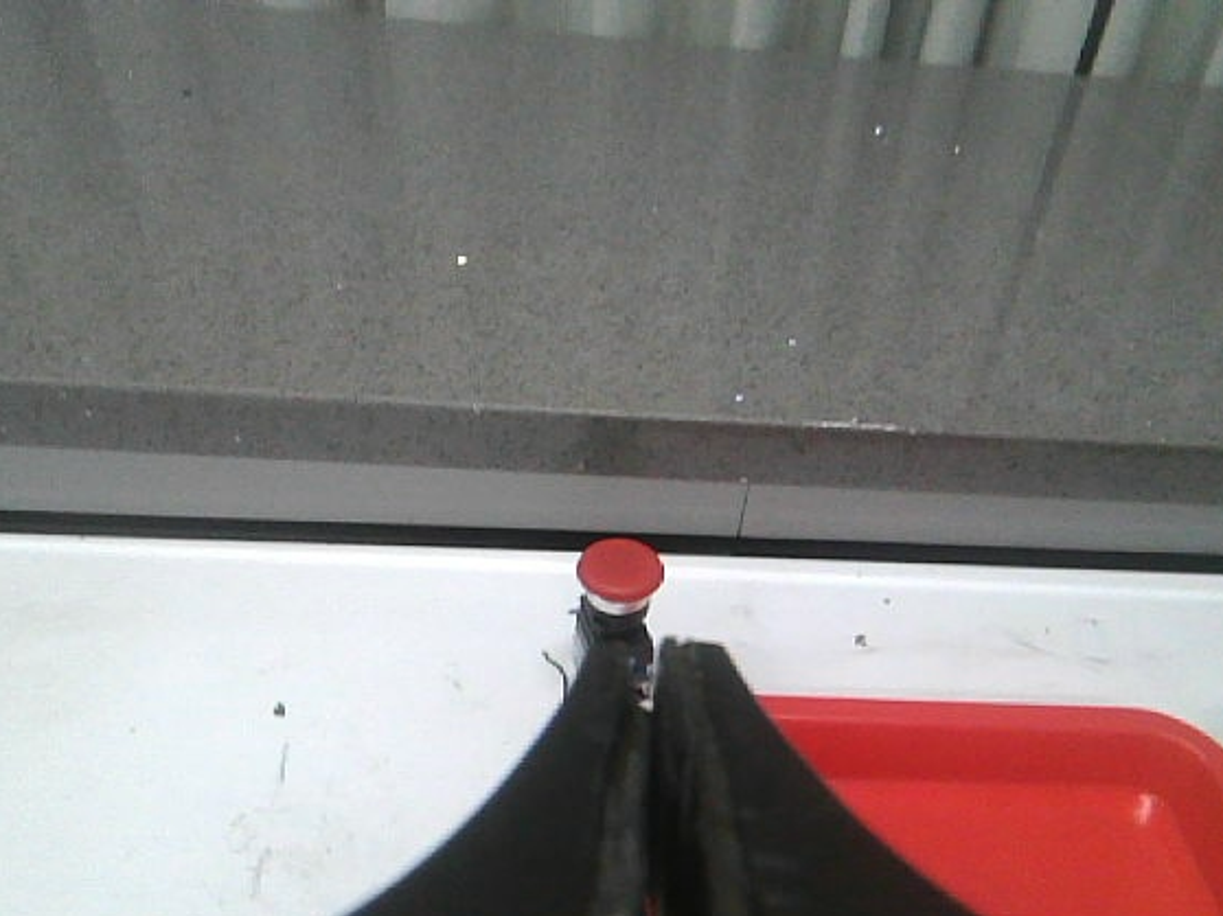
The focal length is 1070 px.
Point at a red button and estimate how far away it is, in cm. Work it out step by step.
Position in the image: (619, 568)
Endpoints: (577, 569), (663, 569)
Size in the image = 663 - 577 = 86 px
Actual size ≈ 3.3 cm
Distance from the camera = focal length * actual size / size in the image = 1070 * 3.3 / 86 = 41.1 cm
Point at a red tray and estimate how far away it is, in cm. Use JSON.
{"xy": [1105, 833], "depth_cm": 46.6}
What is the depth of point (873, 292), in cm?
65.7
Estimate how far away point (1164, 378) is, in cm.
59.9
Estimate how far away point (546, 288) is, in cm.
62.8
